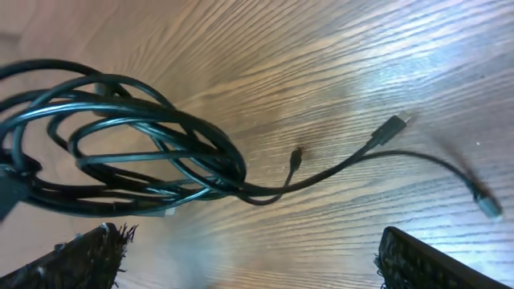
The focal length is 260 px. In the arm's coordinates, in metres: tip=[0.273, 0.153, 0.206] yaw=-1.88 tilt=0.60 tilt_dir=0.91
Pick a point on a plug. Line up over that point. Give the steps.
Plug: pixel (392, 127)
Spot straight below the gripper: (367, 136)
Gap right in the picture ≈ 0.022 m
Gap up in the picture ≈ 0.012 m
Picture right, in the arm's axes = (cos(yaw), sin(yaw)) = (cos(-1.88), sin(-1.88)) = (-0.304, -0.953)
Picture up, in the arm's axes = (-sin(yaw), cos(yaw)) = (0.953, -0.304)
Move = gap right × picture right + gap up × picture up = 0.022 × (-0.304, -0.953) + 0.012 × (0.953, -0.304) = (0.005, -0.025) m
New position = tip + move = (0.273, 0.153) + (0.005, -0.025) = (0.278, 0.128) m
Distance to move = √(0.005² + (-0.025)²) = 0.025 m
Already lined up (within 0.02 m)? 0.025 ≥ 0.02, so no
